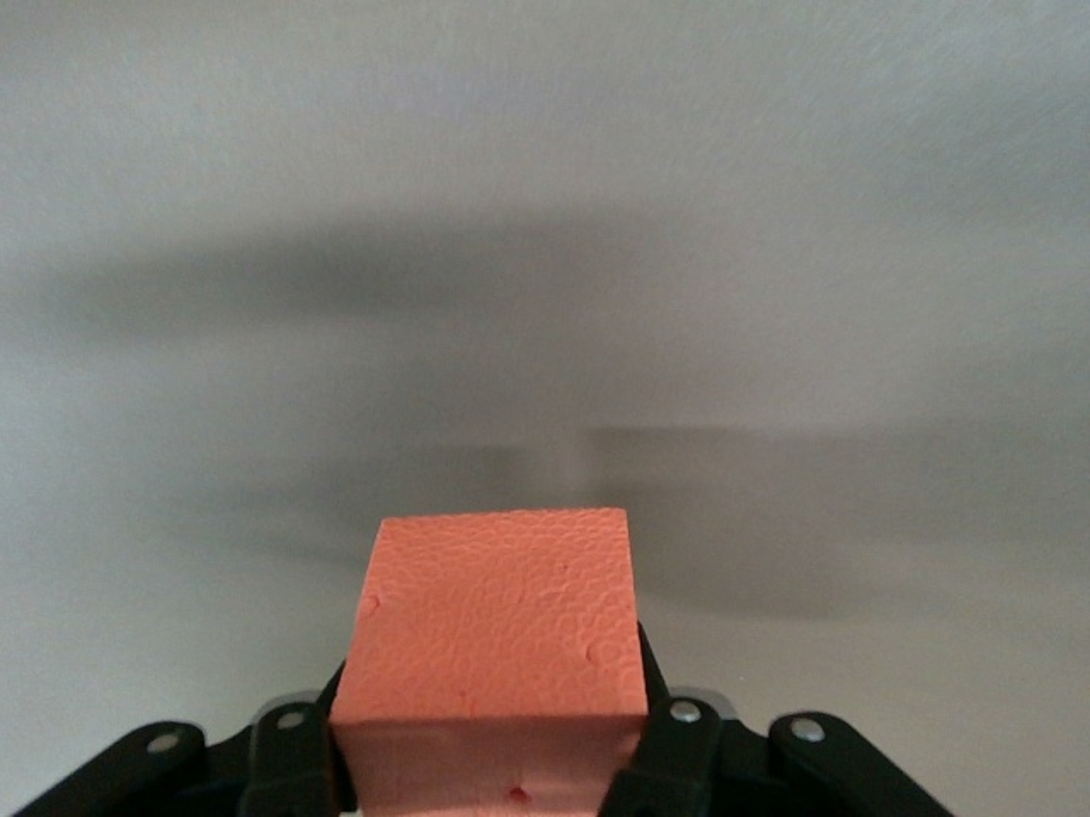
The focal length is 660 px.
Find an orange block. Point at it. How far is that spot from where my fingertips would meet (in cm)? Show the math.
Where the fingertips would meet: pixel (505, 651), depth ≈ 16.4 cm
Orange block: pixel (489, 697), depth ≈ 11.5 cm
Forward = object depth - fingertip depth = 11.5 - 16.4 = -4.9 cm
Right of the fingertips ≈ 0.0 cm
Down from the fingertips ≈ -1.0 cm
Total distance = sqrt(forward^2 + right^2 + down^2) = sqrt((-4.9)^2 + 0.0^2 + (-1.0)^2) = 5.0 cm
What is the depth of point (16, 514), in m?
0.30
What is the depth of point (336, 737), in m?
0.12
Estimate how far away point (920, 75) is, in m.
0.17
